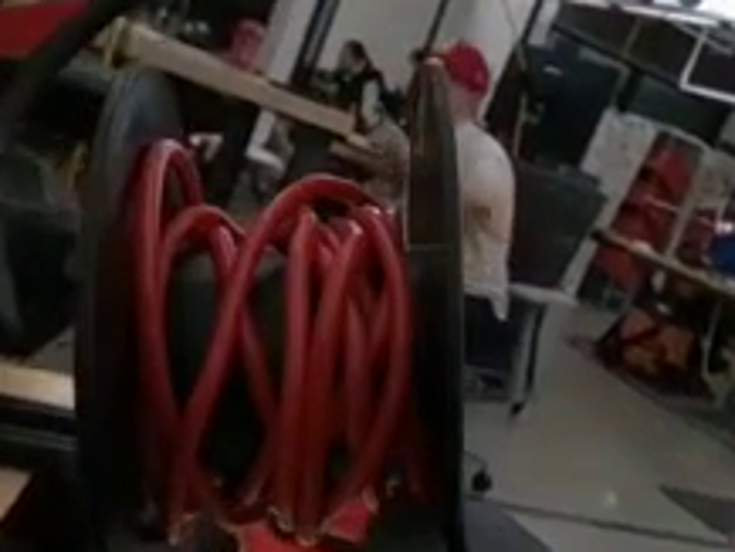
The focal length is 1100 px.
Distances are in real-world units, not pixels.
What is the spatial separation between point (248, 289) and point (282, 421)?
15mm

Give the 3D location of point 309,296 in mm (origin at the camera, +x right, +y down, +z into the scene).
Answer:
(-6, 2, 112)

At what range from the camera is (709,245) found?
5506mm

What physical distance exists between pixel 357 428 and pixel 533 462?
3908mm

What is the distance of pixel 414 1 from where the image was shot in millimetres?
5476

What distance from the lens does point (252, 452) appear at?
11.2 centimetres

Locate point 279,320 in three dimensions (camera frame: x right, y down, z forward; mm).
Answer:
(-9, 5, 113)

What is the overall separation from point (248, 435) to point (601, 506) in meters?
3.780

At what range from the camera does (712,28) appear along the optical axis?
5.541m

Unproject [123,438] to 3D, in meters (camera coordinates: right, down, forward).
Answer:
(-0.024, 0.016, 0.108)

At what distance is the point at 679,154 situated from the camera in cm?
557.6

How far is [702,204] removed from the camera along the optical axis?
5523 millimetres

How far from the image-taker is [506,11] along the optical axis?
542.3cm

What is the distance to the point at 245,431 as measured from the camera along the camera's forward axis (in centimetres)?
11.2

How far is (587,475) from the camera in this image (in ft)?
13.198
